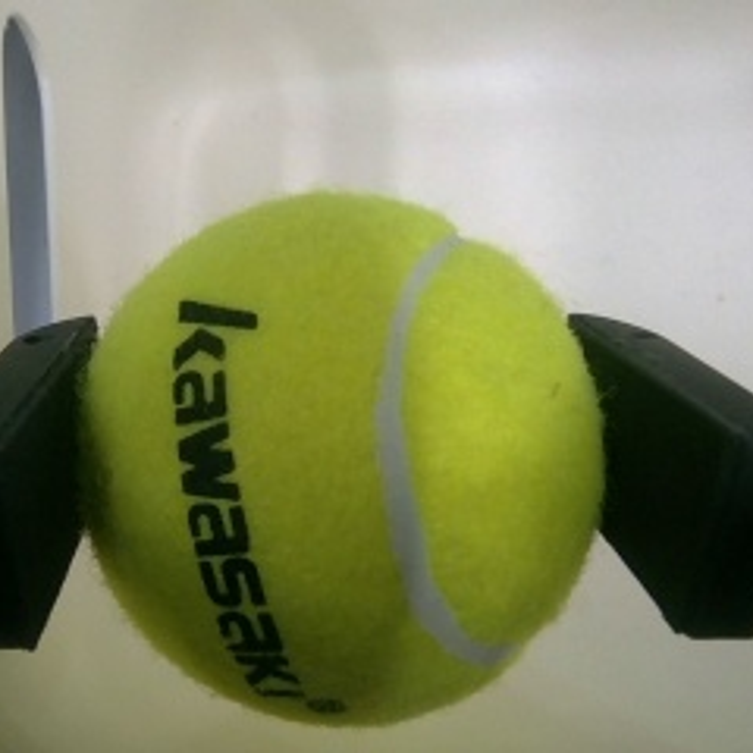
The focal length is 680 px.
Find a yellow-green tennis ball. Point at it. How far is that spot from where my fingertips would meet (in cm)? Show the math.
Where the fingertips would meet: pixel (335, 415), depth ≈ 11.2 cm
Yellow-green tennis ball: pixel (343, 418), depth ≈ 7.0 cm
Forward = object depth - fingertip depth = 7.0 - 11.2 = -4.2 cm
Right of the fingertips ≈ -0.2 cm
Down from the fingertips ≈ -0.2 cm
Distance = √(forward² + right² + down²) = √((-4.2)² + (-0.2)² + (-0.2)²) = 4.2 cm
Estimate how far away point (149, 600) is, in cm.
8.0
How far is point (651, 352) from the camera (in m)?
0.089
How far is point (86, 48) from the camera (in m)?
0.174
